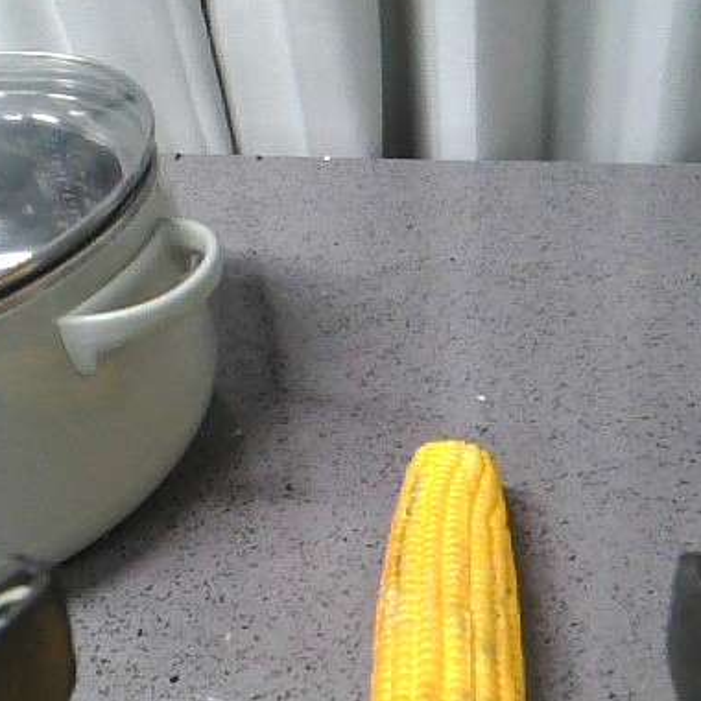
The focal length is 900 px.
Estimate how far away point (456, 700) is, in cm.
27.0
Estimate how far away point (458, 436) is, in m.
0.428
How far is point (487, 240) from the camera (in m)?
0.558
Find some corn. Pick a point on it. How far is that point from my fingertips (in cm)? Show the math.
Where the fingertips would meet: pixel (374, 618), depth ≈ 11.7 cm
Corn: pixel (452, 642), depth ≈ 28.5 cm
Forward = object depth - fingertip depth = 28.5 - 11.7 = 16.8 cm
Right of the fingertips ≈ 2.6 cm
Down from the fingertips ≈ 5.3 cm
Distance = √(forward² + right² + down²) = √(16.8² + 2.6² + 5.3²) = 17.8 cm
